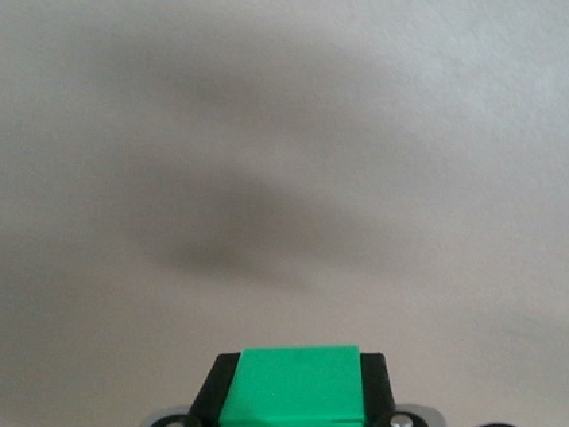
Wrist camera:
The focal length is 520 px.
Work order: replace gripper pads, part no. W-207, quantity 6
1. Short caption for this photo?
Bright green piece against a blurry grey-beige surface
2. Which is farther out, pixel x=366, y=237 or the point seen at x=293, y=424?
Pixel x=366, y=237 is deeper.
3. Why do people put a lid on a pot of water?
A lid keeps the heat in, so the water boils sooner.
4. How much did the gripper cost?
Can't tell from the photo
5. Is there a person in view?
No, there is no person in view.
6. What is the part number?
The part number is W-207.
